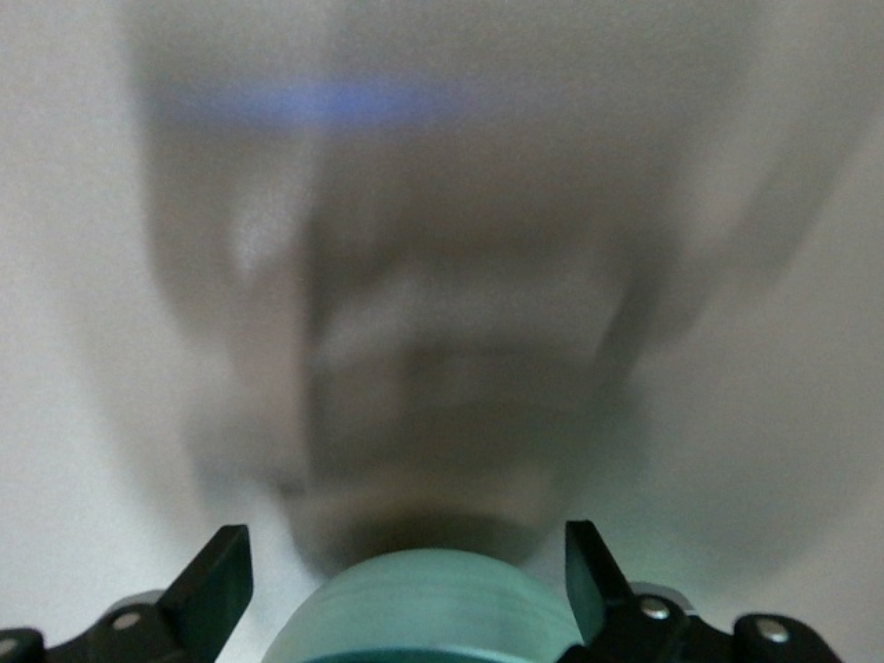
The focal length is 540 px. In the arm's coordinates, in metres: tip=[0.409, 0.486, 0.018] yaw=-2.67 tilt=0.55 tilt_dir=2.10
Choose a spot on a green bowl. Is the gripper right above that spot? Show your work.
Green bowl: pixel (421, 608)
Spot straight below the gripper: (410, 528)
Offset right in the picture ≈ 0.004 m
Offset up in the picture ≈ 0.003 m
Picture right, in the arm's axes = (cos(yaw), sin(yaw)) = (cos(-2.67), sin(-2.67)) = (-0.891, -0.454)
Picture up, in the arm's axes = (-sin(yaw), cos(yaw)) = (0.454, -0.891)
Move = offset right × picture right + offset up × picture up = 0.004 × (-0.891, -0.454) + 0.003 × (0.454, -0.891) = (-0.002, -0.004) m
Goal = tip + move = (0.409, 0.486) + (-0.002, -0.004) = (0.407, 0.482) m
Length of the move = √((-0.002)² + (-0.004)²) = 0.004 m
Lined up (within 0.02 m)? 0.004 < 0.02, so yes
